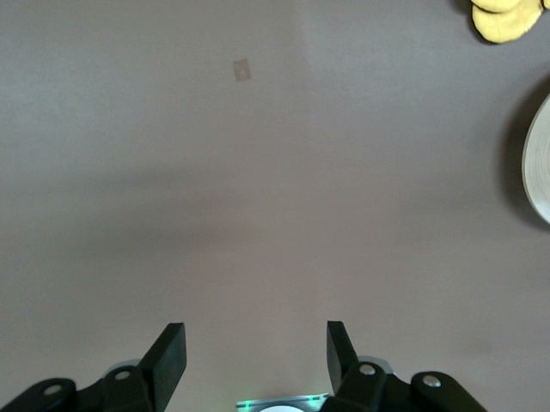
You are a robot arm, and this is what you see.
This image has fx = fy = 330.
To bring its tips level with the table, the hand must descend 41cm.
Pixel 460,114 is 0cm above the table.
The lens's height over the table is 55cm.
